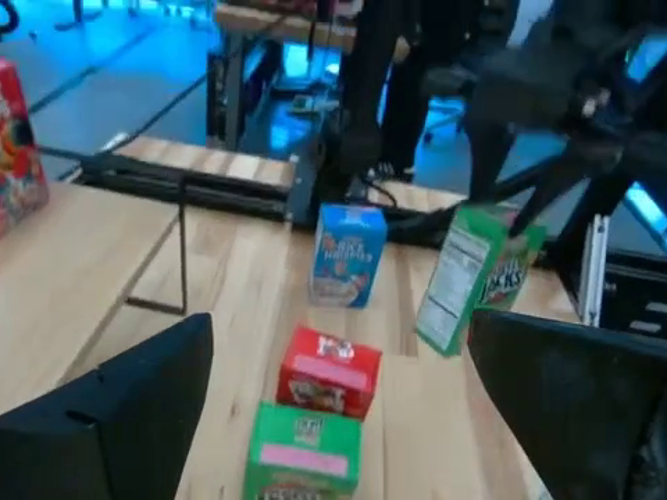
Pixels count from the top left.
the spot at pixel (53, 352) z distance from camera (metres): 0.27
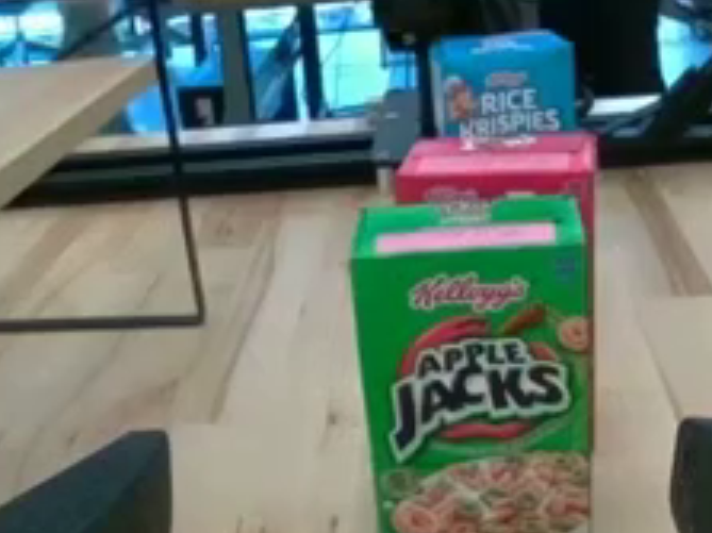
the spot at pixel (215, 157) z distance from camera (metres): 0.81
